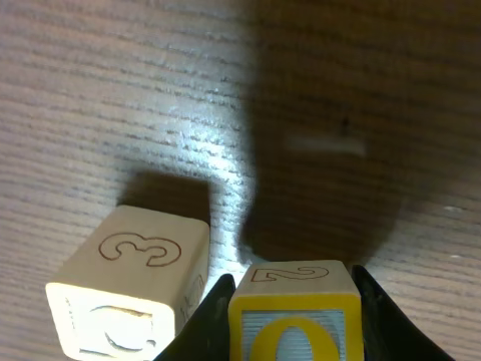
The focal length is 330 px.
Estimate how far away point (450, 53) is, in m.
0.069
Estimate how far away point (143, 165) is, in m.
0.090
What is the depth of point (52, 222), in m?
0.103
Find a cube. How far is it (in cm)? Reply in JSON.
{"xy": [295, 304], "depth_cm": 7.0}
